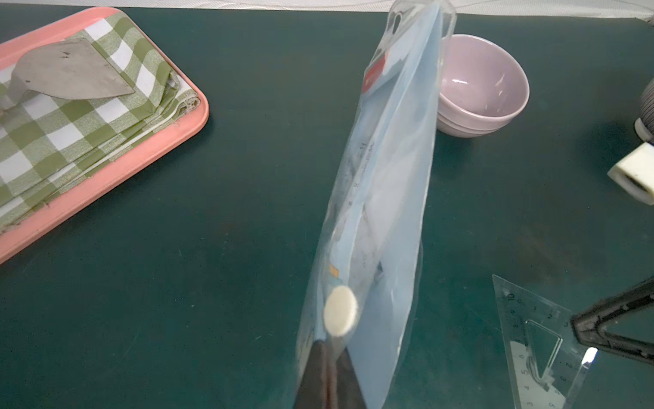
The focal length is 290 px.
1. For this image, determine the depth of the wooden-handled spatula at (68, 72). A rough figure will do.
0.29 metres
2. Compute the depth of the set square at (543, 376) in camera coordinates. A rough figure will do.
0.25 metres
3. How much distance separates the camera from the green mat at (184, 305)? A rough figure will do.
0.24 metres
